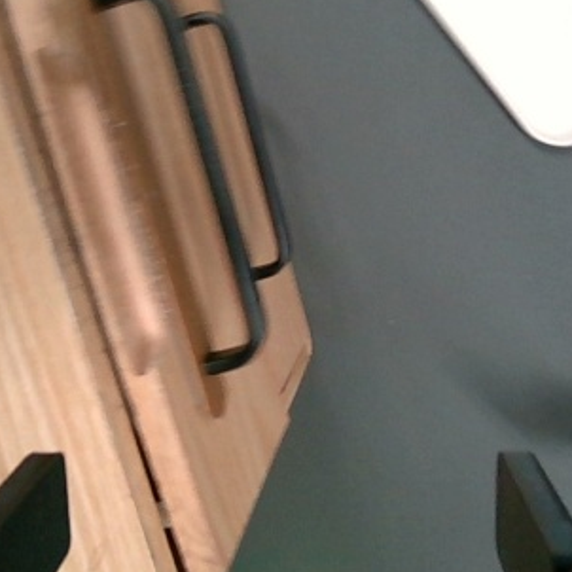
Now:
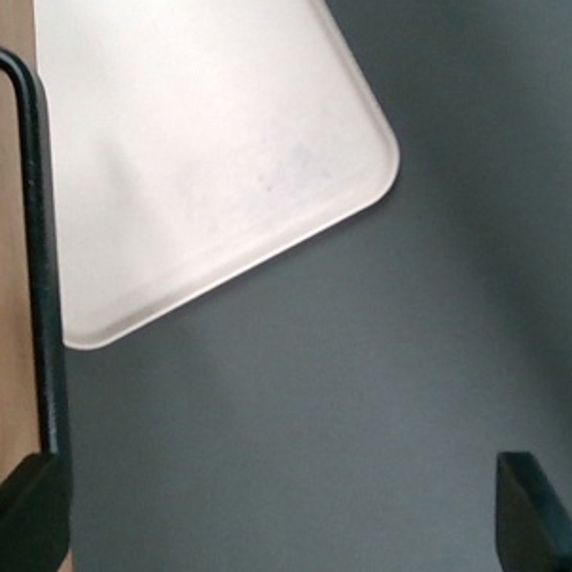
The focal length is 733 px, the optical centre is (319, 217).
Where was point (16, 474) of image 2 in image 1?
on the gripper
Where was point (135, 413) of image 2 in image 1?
out of view
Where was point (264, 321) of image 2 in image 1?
out of view
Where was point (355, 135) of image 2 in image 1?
out of view
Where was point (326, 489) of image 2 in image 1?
out of view
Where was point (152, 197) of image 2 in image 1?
out of view
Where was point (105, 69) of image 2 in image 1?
out of view
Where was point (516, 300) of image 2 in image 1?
out of view
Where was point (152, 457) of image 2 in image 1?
out of view
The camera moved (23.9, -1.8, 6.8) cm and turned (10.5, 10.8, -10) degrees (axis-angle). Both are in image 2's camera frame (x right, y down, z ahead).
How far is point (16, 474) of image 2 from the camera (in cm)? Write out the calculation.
Same point in image 1: it moves with the camera, so can't triangulate
Depth by eye ≈ 13.0 cm
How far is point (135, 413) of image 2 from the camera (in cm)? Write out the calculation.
Same point in image 1: out of view, so can't triangulate
Depth by eye ≈ 50.9 cm
